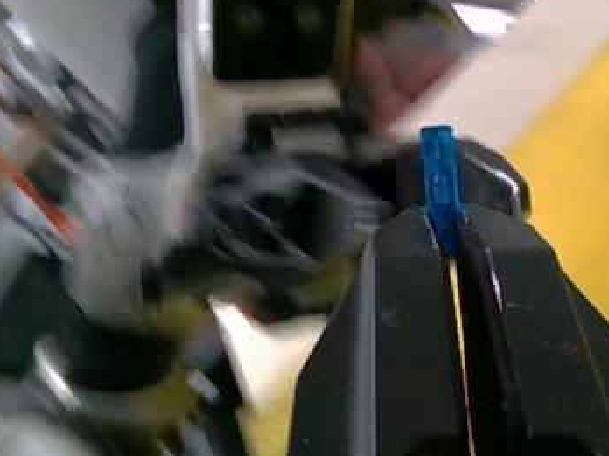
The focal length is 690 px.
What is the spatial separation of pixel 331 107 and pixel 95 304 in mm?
150

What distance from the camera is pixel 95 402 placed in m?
0.331

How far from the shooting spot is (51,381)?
0.337 m

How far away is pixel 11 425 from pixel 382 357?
32.3 centimetres

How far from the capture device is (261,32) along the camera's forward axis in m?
0.204

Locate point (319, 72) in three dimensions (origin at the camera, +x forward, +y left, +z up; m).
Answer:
(0.216, -0.005, 0.049)

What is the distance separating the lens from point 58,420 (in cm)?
33.8

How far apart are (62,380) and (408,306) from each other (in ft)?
0.970

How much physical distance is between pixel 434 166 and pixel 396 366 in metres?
0.049

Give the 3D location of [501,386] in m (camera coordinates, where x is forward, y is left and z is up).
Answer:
(0.063, -0.018, -0.015)

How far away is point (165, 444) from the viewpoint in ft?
1.178

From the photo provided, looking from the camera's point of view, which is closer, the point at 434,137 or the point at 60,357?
the point at 434,137

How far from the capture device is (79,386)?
33.0 cm

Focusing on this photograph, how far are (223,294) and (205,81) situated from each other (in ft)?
0.208

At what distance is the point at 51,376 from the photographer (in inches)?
13.25

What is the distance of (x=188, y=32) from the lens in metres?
0.207

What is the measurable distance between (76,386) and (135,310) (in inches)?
2.13

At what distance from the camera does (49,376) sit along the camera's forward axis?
1.108 feet

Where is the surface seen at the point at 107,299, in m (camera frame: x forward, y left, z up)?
(0.304, 0.081, -0.030)
